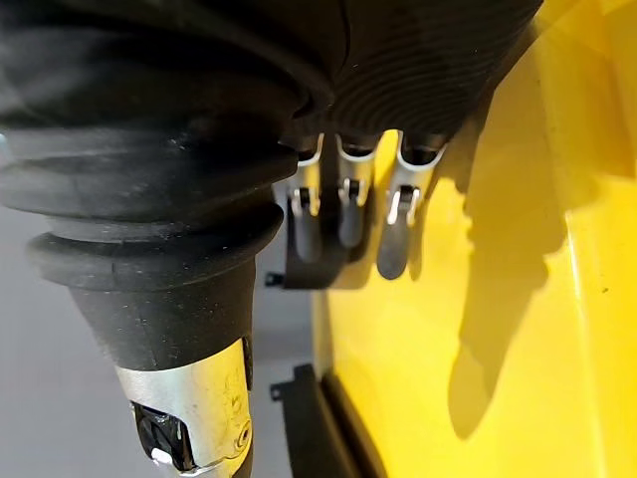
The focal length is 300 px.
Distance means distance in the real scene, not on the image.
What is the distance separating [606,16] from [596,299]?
67 mm

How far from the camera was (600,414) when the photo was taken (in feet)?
0.263

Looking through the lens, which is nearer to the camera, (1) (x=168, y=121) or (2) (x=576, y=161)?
(1) (x=168, y=121)

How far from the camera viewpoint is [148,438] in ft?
0.242

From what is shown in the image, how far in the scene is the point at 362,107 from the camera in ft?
0.267

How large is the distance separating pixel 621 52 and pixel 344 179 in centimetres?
9.6

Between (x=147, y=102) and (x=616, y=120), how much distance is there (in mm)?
93

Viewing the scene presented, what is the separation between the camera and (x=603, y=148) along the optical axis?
2.71 inches

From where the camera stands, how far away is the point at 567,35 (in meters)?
0.073

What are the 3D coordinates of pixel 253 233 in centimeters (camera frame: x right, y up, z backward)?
(-1.2, 0.4, -6.1)

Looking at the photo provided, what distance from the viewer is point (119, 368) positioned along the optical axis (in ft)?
0.218

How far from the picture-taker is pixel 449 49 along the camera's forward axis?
0.066m

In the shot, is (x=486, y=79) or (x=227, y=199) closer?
(x=227, y=199)

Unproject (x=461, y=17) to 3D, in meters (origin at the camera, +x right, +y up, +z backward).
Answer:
(0.029, 0.046, -0.059)

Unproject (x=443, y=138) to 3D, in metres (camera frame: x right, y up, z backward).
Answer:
(0.043, 0.038, -0.100)

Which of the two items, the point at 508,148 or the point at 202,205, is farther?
the point at 508,148

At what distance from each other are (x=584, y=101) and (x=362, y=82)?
50mm

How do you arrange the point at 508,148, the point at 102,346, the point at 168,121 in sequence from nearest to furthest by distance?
the point at 168,121 < the point at 102,346 < the point at 508,148

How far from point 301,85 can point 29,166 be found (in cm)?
4.8

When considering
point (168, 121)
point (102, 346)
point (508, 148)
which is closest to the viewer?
point (168, 121)

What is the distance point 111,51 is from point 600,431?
133 millimetres

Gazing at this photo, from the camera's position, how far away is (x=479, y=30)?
0.201 ft

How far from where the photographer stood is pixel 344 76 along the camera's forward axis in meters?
0.069
